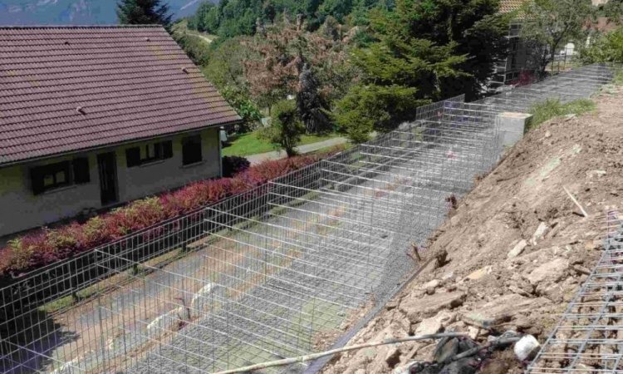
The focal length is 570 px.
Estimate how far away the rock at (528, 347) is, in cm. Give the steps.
Edges: (516, 356), (537, 339)
True size ≈ 21.2 cm
Size in pixels = sqrt((537 - 516)^2 + (356 - 339)^2) = 27 px
Depth = focal length * true size / size in pixels = 570 * 21.2 / 27 = 447.6 cm
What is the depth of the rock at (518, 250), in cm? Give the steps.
Edges: (508, 258), (526, 240)
True size ≈ 31.8 cm
Size in pixels = sqrt((526 - 508)^2 + (258 - 240)^2) = 25 px
Depth = focal length * true size / size in pixels = 570 * 31.8 / 25 = 725.0 cm
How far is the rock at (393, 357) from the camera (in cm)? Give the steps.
Edges: (392, 347), (392, 368)
True size ≈ 19.1 cm
Size in pixels = 368 - 347 = 21 px
Depth = focal length * true size / size in pixels = 570 * 19.1 / 21 = 518.4 cm
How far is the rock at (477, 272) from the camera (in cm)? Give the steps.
Edges: (465, 278), (491, 267)
True size ≈ 33.0 cm
Size in pixels = sqrt((491 - 465)^2 + (278 - 267)^2) = 28 px
Depth = focal length * true size / size in pixels = 570 * 33.0 / 28 = 671.8 cm
